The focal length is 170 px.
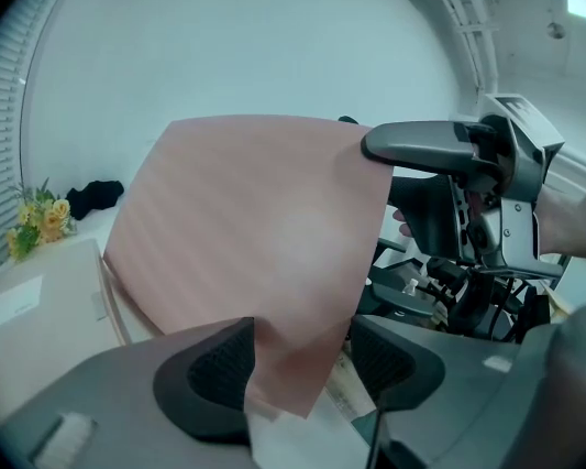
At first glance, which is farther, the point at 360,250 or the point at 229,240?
the point at 229,240

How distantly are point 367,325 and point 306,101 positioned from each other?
85.8cm

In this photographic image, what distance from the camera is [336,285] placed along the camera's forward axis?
3.89 inches

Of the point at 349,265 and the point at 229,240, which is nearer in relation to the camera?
the point at 349,265

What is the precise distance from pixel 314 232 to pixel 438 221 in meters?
0.13

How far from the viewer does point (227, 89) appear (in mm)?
486

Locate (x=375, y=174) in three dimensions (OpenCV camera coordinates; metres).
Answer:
(0.057, -0.042, 0.104)

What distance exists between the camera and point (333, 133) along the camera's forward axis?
11.7cm

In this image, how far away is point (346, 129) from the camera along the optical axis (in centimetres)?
11.5

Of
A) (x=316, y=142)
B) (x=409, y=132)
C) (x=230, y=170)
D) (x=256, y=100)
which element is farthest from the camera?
(x=256, y=100)

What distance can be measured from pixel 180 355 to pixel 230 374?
0.03 meters

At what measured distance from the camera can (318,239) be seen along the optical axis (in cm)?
10.7

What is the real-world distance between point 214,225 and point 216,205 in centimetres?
1.8

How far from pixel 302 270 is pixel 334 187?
0.06 meters

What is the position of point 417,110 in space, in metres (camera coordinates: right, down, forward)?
(0.997, -1.027, 0.950)

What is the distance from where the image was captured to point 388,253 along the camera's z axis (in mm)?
1651

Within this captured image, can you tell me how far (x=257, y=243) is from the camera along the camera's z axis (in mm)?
120

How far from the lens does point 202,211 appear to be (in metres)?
0.14

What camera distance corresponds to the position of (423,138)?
0.270ft

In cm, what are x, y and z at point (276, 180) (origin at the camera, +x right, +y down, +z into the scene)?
(-1.3, -4.2, 12.4)

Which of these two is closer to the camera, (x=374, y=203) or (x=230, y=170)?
(x=374, y=203)

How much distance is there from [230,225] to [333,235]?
8.1cm

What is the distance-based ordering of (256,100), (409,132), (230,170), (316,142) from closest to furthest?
(409,132)
(316,142)
(230,170)
(256,100)
